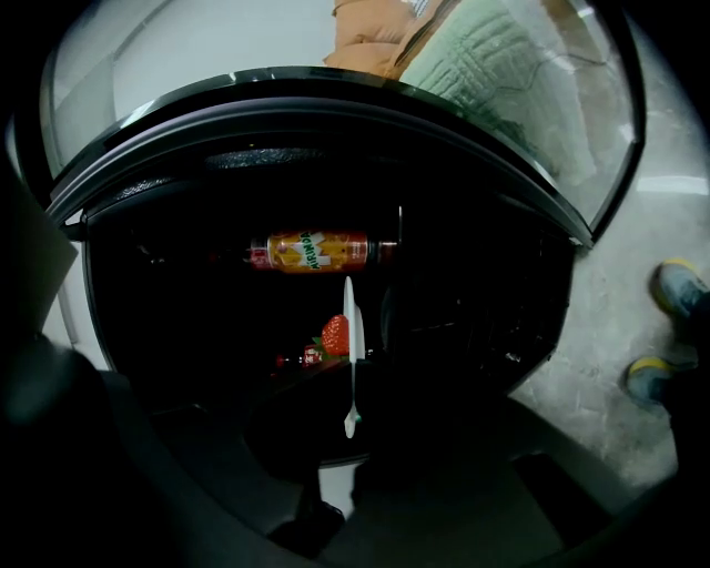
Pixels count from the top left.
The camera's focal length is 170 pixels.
[request] Tell me how far into the scene pixel <364, 247> sits, measured from the camera.
[reply] Its depth is about 196 mm.
[request] Quick one: depth of pixel <373, 246>?
[reply] It's roughly 198 mm from the lens.
[request] Tell me the distance from the camera to pixel <332, 256>.
[reply] About 190 mm.
[request] Can you tell how far pixel <286, 232> is from the camera?
[reply] It's 182 mm away.
[request] how far away is pixel <333, 241> from the camera in this shot
[reply] It's roughly 187 mm from the lens.
[request] distance camera pixel <363, 243>
[reply] The camera is 194 mm from pixel <363, 243>.
